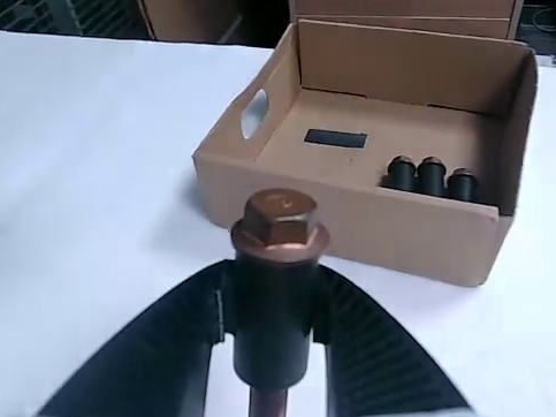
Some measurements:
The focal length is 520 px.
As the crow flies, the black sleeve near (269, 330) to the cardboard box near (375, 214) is 7.1 inches.
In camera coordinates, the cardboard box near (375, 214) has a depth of 11.7 inches.
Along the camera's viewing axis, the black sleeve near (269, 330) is 5.1 inches out.
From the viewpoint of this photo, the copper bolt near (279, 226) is 4.6 inches away.
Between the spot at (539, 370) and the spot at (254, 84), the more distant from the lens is the spot at (254, 84).
